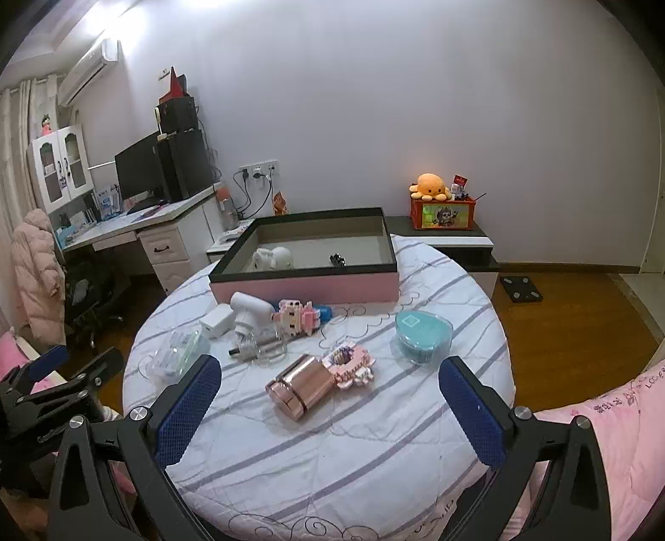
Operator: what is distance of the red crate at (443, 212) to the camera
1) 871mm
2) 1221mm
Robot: 2
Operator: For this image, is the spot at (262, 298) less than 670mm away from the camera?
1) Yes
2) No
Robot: 1
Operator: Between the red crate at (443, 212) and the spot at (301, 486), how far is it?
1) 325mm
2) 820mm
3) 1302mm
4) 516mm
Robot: 3
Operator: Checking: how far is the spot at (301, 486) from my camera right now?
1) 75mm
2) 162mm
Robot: 2
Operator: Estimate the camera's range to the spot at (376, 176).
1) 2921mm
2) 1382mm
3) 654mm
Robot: 2
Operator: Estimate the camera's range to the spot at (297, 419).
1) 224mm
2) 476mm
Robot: 1
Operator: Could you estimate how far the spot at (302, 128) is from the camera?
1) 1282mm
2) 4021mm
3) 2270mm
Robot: 1
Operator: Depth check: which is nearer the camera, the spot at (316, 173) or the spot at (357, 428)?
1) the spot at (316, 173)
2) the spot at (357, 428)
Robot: 2
